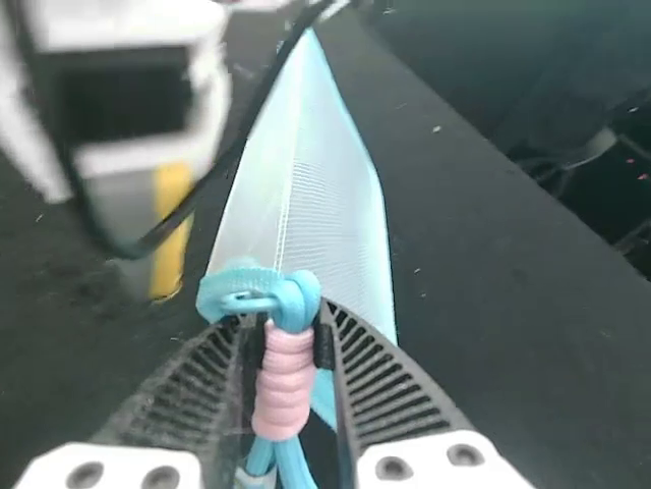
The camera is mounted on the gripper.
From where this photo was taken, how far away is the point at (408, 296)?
11.5 inches
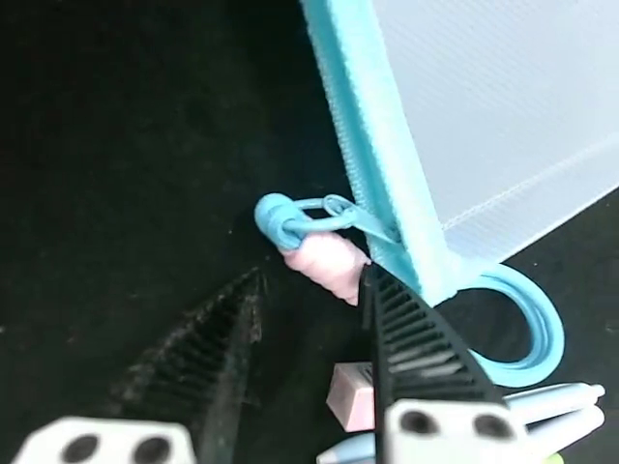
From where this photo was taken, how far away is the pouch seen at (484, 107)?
5.9 inches
